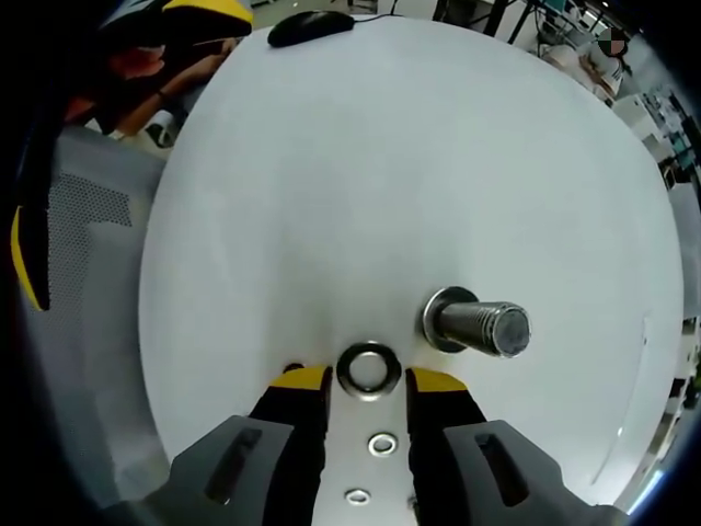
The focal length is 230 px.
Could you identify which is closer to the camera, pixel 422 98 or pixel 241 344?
pixel 241 344

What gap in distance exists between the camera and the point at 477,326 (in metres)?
0.071

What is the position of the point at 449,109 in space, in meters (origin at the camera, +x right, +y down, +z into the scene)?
(0.076, -0.132, 0.149)

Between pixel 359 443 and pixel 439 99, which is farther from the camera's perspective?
pixel 439 99

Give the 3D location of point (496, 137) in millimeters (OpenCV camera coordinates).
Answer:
(114, -108, 145)

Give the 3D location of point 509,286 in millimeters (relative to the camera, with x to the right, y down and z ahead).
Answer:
(98, 12, 128)

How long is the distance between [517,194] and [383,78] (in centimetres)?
15.1

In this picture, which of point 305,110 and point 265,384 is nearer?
point 265,384

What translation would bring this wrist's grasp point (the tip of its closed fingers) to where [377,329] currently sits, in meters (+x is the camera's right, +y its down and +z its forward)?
(0.007, -0.028, 0.001)

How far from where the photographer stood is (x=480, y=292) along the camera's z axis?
128 mm

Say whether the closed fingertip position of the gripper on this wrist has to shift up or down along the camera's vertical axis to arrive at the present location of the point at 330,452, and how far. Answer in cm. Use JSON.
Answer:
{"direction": "down", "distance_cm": 5.7}

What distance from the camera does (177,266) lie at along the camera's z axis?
13.6 cm

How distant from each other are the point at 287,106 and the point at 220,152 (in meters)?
0.067

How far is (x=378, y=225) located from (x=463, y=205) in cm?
5.9

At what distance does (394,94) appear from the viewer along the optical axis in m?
0.152

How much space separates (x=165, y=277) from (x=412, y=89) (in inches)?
10.05

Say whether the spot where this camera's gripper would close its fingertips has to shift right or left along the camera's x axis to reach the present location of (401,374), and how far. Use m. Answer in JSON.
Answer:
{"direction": "right", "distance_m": 0.021}

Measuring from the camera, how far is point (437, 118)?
148 mm

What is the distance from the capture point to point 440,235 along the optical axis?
0.438 feet

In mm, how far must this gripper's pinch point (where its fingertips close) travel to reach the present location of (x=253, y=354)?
69

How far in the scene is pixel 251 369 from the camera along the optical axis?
0.408ft

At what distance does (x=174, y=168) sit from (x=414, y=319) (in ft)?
0.780

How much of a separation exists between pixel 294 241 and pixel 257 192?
0.153 feet

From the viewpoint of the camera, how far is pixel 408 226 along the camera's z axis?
0.135 metres

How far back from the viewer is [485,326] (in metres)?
0.065
